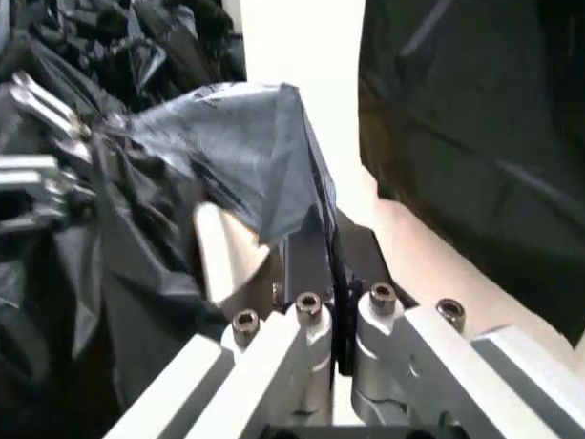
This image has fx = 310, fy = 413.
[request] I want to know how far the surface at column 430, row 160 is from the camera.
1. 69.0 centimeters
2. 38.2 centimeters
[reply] 2.
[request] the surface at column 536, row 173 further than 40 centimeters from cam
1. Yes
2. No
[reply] 2.
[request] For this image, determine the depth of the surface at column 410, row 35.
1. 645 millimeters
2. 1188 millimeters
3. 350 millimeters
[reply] 3.
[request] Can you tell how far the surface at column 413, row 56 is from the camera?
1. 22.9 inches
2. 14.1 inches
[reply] 2.
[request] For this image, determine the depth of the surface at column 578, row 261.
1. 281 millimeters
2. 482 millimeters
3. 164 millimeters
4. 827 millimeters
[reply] 1.
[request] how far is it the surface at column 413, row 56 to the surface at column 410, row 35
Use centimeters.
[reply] 1.8 centimeters.
